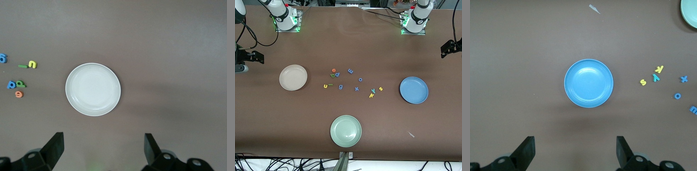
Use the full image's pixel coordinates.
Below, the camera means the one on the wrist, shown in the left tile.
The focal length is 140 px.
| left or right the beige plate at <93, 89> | left |
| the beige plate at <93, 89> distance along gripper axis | 35 cm |
